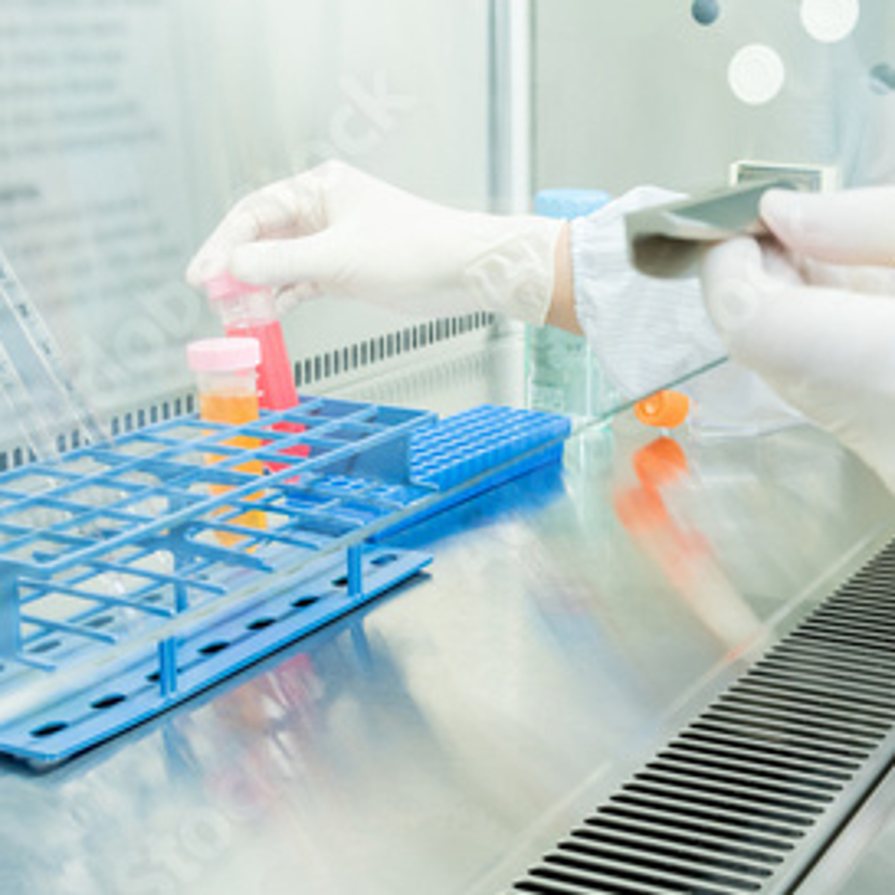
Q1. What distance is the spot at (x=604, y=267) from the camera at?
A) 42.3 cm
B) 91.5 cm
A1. B

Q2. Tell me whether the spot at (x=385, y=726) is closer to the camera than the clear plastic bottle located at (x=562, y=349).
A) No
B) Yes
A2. B

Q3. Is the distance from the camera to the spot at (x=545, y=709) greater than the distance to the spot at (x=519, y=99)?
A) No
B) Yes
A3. A

